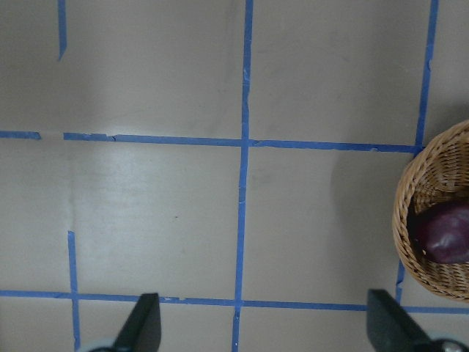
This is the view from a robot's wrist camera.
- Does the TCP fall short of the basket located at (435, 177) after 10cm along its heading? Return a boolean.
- true
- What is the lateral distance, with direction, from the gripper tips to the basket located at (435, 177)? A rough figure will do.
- Probably 10in right.
